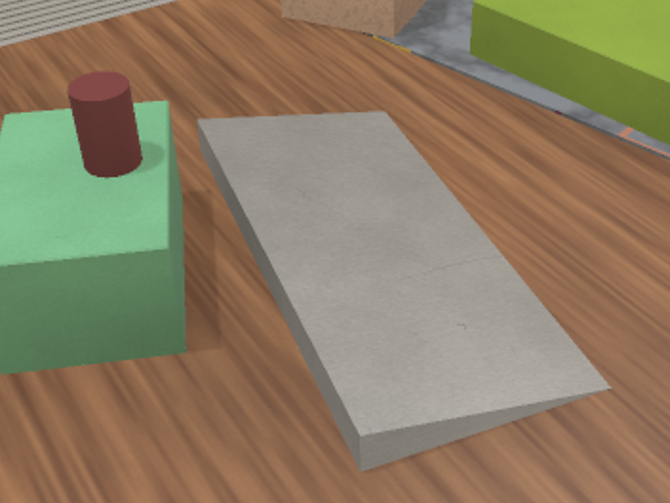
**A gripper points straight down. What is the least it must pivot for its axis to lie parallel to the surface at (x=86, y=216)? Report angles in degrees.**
90

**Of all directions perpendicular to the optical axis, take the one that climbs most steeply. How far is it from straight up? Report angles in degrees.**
39

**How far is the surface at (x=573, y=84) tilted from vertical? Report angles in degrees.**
0

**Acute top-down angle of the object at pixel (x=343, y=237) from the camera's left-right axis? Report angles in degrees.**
69

